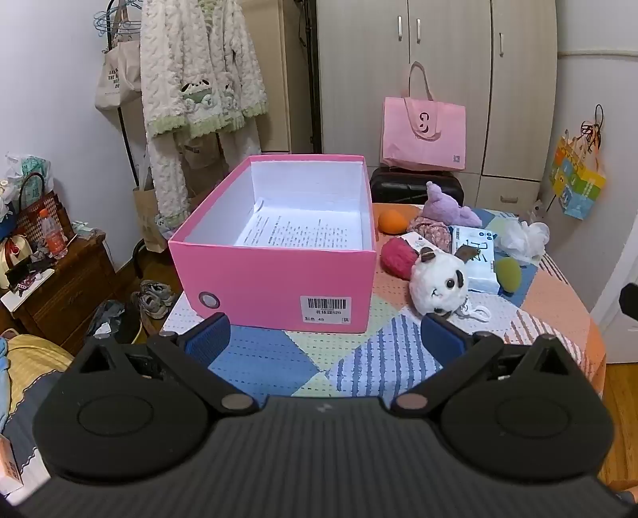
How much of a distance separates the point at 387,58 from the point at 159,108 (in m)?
0.82

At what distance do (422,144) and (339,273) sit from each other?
89.4 centimetres

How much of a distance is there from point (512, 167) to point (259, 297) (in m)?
1.28

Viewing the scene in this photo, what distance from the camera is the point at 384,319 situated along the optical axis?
326 millimetres

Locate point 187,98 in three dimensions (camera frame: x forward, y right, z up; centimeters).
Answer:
(80.1, -43.1, 47.2)

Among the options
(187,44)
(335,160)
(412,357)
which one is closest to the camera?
(412,357)

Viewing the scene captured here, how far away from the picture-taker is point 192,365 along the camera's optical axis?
0.07m

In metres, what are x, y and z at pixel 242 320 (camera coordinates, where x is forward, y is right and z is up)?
(0.314, -0.088, -0.083)

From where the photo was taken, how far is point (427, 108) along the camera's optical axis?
3.162ft

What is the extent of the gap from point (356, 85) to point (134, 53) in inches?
36.86

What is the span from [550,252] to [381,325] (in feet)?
3.88

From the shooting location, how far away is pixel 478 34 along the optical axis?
81.6 cm

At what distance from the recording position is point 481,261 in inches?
14.62

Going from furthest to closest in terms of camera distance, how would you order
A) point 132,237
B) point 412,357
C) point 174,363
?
point 132,237
point 412,357
point 174,363

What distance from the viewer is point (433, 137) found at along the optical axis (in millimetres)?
976

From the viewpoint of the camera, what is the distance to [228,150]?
121.6 centimetres

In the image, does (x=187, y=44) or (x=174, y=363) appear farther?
(x=187, y=44)

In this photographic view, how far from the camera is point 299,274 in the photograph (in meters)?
0.27

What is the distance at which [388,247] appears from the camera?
38.0cm

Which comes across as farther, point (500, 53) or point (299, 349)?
point (500, 53)

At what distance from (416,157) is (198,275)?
0.92 meters

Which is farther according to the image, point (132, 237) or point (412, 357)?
point (132, 237)

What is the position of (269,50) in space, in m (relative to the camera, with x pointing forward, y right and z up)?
(1.059, -0.225, 0.831)
